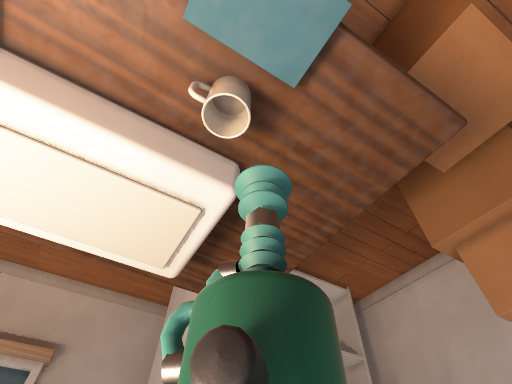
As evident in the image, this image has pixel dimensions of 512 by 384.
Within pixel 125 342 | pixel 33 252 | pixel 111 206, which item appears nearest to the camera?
pixel 111 206

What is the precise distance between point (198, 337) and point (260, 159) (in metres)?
0.65

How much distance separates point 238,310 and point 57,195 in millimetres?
672

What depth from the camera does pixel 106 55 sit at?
0.55 metres

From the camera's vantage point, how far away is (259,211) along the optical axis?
105 millimetres

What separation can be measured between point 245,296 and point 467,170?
148.2cm

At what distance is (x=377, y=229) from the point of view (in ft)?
6.47

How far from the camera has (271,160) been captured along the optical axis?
27.61 inches

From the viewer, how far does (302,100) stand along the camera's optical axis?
600 mm

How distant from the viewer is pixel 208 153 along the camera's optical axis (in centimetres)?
65.0

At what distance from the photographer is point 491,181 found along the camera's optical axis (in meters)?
1.12

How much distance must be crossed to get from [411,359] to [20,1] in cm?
260.5

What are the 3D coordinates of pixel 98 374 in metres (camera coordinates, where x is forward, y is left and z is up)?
(2.157, 1.185, -1.374)

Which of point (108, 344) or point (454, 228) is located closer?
point (454, 228)

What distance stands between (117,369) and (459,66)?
281.5 cm

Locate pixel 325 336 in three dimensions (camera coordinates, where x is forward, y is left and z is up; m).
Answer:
(0.064, -0.016, -0.032)

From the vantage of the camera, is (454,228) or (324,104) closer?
(324,104)

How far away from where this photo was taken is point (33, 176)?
22.21 inches

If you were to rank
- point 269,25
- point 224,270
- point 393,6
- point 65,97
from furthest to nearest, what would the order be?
point 393,6, point 65,97, point 269,25, point 224,270

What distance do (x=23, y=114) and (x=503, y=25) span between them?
1644mm

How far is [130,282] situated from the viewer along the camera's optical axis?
2.49 m

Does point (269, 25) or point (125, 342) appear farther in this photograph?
point (125, 342)

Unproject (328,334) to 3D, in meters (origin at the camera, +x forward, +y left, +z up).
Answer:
(0.065, -0.017, -0.033)
